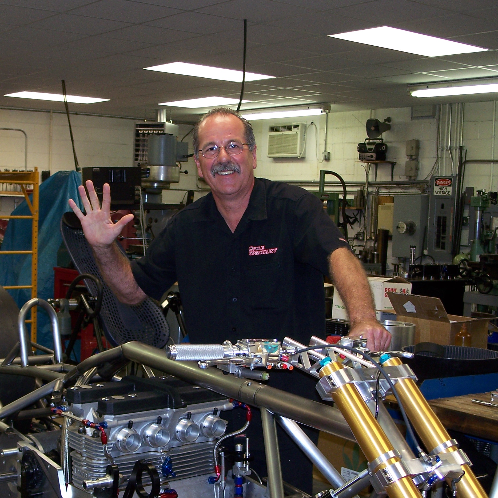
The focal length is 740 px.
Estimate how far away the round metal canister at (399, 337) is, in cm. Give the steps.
Endpoints: (383, 324), (415, 325)
Real span ~ 15.9 cm
Span in pixels = sqrt((415 - 383)**2 + (325 - 324)**2) = 32 px
Depth = focal length * real span / span in pixels = 740 * 15.9 / 32 = 367.7 cm
